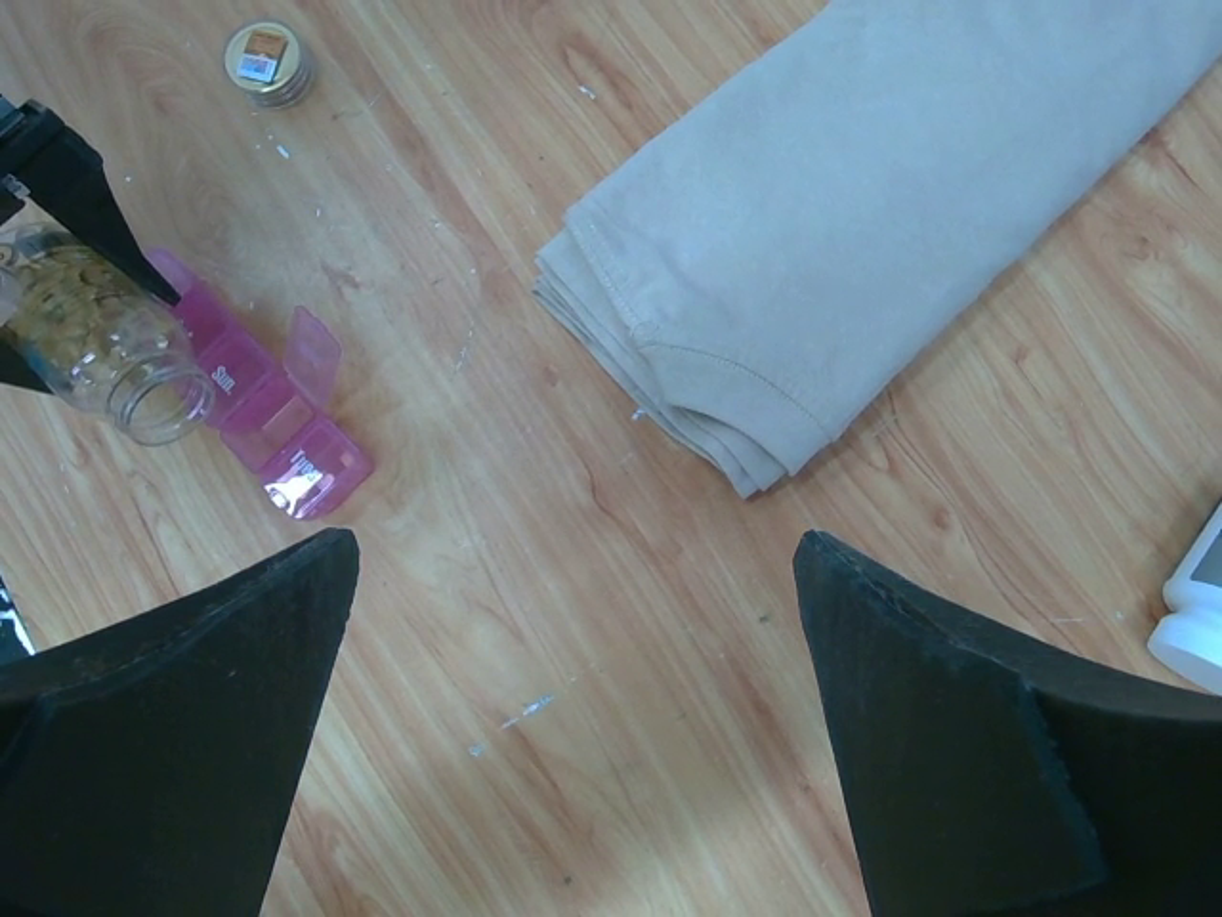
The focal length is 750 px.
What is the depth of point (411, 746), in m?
0.317
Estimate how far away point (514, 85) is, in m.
0.364
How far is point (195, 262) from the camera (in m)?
0.356
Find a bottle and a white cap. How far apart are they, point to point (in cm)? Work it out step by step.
Bottle: at (107, 348), depth ≈ 27.1 cm
White cap: at (1186, 640), depth ≈ 28.3 cm
Gap in the image plane ≈ 42.2 cm
Depth gap = 28.3 - 27.1 = 1.2 cm
Distance = sqrt(gap in the image plane^2 + depth gap^2) = sqrt(42.2^2 + 1.2^2) = 42.2 cm
